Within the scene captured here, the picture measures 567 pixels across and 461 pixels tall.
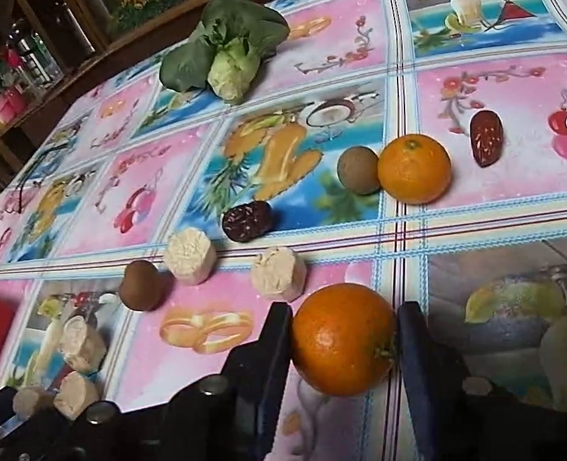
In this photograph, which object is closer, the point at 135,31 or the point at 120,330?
the point at 120,330

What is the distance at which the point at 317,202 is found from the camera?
7.43 inches

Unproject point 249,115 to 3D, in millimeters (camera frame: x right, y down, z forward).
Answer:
(-27, -86, 282)

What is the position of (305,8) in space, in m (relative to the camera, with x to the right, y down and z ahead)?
(0.015, -0.224, 0.344)

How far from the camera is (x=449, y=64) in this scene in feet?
0.73

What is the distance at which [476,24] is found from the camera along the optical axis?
0.798ft

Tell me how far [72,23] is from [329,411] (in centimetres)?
170.9

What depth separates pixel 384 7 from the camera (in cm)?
29.4

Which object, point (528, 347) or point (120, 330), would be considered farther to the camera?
point (120, 330)

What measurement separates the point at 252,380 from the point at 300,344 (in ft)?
0.09

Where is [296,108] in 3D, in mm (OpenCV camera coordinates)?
(7, -85, 260)

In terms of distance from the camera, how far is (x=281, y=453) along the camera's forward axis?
0.12 metres

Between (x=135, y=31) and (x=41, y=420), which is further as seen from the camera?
(x=135, y=31)

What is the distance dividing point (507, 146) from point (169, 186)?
0.705 ft

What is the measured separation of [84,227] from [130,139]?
0.396 feet

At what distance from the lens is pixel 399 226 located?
0.16 metres

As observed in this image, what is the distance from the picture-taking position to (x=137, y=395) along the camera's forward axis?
6.32 inches

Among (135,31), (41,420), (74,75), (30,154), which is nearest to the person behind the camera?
(41,420)

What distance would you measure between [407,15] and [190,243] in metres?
0.26

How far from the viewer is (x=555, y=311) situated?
0.10 m

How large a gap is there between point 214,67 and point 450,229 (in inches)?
9.16

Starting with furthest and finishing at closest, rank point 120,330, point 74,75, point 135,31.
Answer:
point 74,75 → point 135,31 → point 120,330

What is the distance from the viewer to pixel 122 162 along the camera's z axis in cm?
33.7
